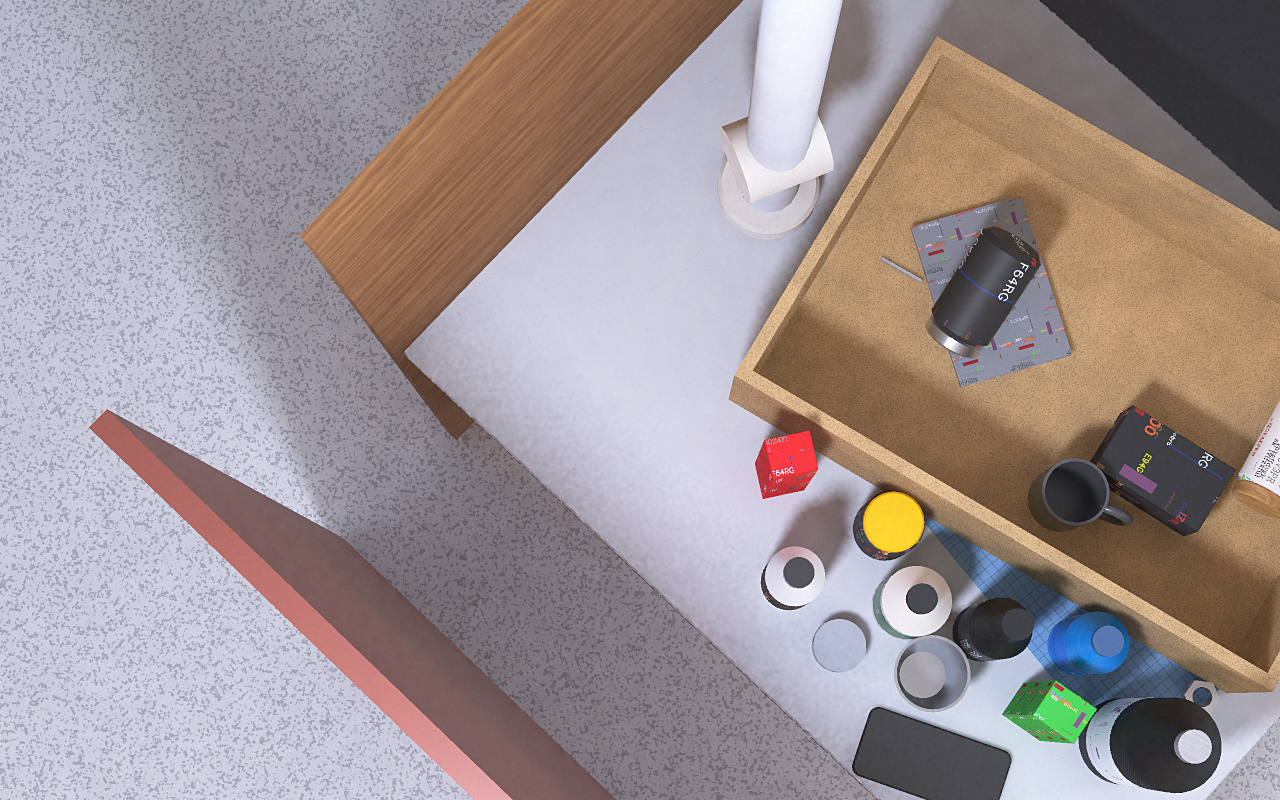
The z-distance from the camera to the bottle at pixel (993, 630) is 209 centimeters.
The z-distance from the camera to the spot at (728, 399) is 230 centimeters.
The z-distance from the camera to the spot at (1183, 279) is 232 centimeters.
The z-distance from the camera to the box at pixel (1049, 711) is 207 centimeters.
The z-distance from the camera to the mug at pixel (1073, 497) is 228 centimeters.
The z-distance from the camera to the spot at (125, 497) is 300 centimeters.
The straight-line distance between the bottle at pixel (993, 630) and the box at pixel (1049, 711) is 9 centimeters.
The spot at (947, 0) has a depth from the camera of 236 centimeters.
